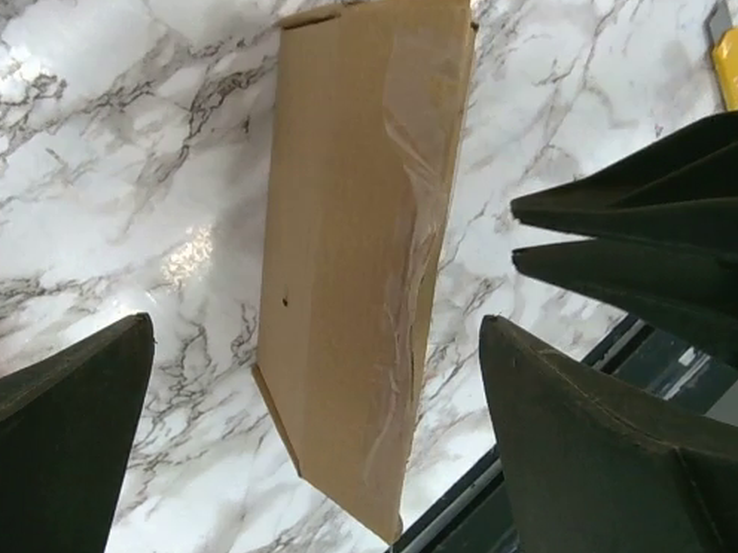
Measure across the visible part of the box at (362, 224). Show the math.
Physical span ~ 18.0 cm
Edges: (342, 505), (379, 1)
Span in pixels = sqrt((379 - 342)**2 + (505 - 1)**2) = 505 px
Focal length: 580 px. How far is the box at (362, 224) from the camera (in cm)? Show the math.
Distance = focal length * physical span / span in pixels = 580 * 18.0 / 505 = 20.7 cm
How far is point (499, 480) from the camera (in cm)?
43.8
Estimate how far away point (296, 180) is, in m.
0.25
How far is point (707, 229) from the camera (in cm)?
16.1
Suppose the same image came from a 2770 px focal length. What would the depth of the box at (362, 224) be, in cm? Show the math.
Distance = focal length * physical span / span in pixels = 2770 * 18.0 / 505 = 98.7 cm
